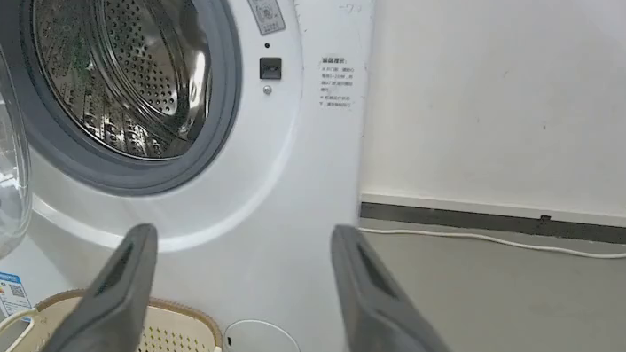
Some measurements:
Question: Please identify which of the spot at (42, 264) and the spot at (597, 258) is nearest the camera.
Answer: the spot at (42, 264)

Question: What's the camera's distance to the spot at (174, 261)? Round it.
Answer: approx. 56 centimetres

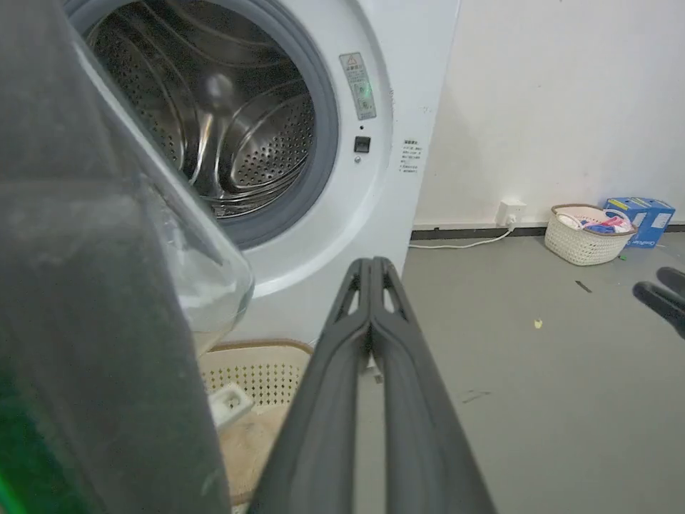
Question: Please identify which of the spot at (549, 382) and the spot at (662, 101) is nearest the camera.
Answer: the spot at (549, 382)

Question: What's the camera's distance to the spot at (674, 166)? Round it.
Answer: approx. 130 centimetres

